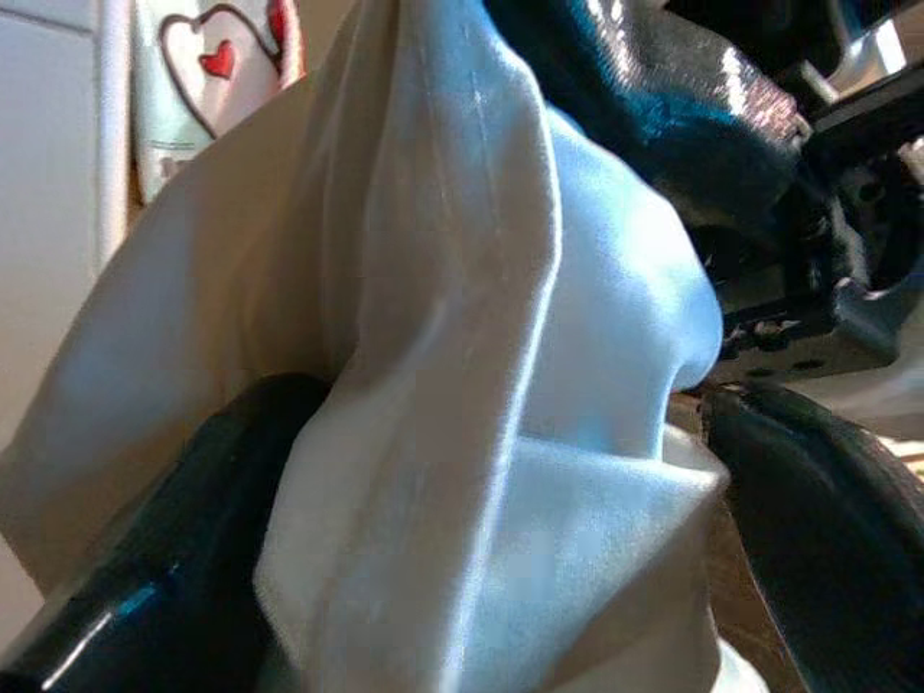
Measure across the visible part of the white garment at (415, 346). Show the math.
Real size ≈ 9.9 cm
Edges: (62, 346), (718, 346)
Size in pixels = 718 − 62 = 656 px
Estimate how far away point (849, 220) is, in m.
0.10
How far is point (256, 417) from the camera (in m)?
0.08
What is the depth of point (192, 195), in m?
0.09
